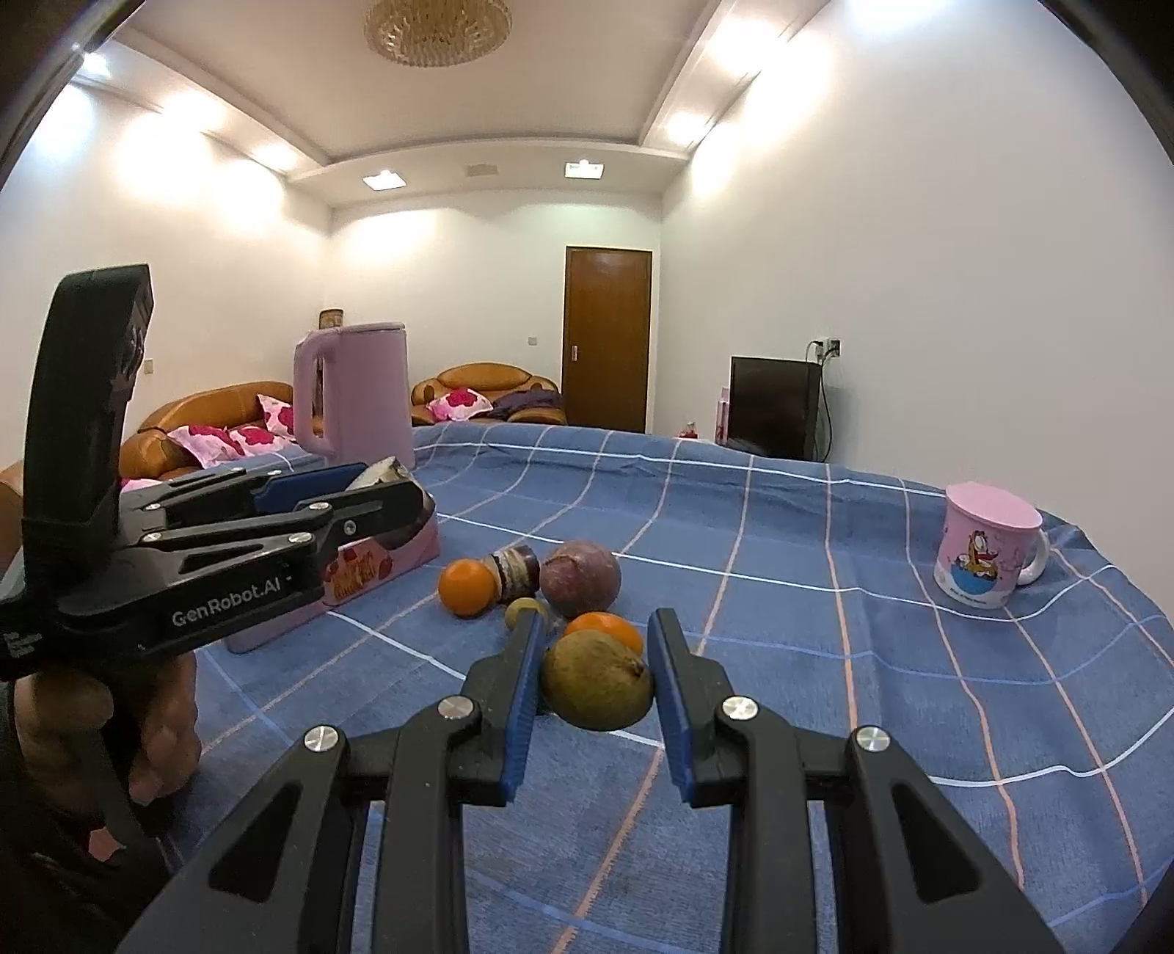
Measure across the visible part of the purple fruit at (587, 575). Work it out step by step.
Physical size ≈ 5.0 cm
Edge pixels: (541, 588), (620, 567)
Size in pixels = √((620 - 541)² + (588 - 567)²) = 82 px
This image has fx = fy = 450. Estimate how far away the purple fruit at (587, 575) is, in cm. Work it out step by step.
Distance = focal length · physical size / size in pixels = 450 · 5.0 / 82 = 27.4 cm
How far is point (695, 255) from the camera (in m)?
3.104
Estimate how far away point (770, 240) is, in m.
1.921
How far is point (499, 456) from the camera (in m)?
0.589
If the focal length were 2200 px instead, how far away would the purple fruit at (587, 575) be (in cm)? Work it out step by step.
Distance = focal length · physical size / size in pixels = 2200 · 5.0 / 82 = 134.1 cm
